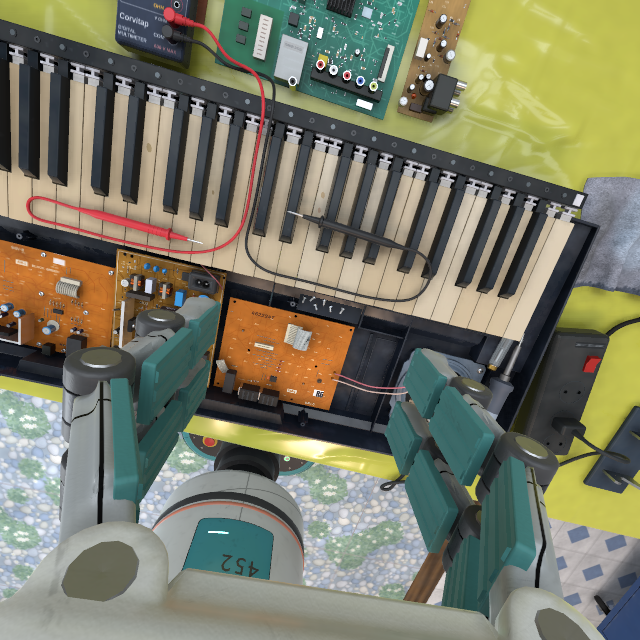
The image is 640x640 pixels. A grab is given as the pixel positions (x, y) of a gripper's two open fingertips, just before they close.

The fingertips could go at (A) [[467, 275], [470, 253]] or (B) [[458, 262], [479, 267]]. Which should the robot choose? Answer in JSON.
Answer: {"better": "B", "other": "too_narrow"}

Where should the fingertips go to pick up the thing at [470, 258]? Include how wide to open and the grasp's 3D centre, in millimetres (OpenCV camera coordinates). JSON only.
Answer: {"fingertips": [[458, 255], [482, 266]], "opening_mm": 30, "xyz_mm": [163, -64, 378]}

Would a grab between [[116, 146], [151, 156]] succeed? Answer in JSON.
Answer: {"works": true}

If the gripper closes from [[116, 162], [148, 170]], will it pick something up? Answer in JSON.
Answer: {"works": true}

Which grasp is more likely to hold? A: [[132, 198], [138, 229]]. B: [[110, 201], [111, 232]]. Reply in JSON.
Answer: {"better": "B", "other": "blocked"}

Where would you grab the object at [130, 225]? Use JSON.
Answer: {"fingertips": [[117, 234], [119, 203]]}

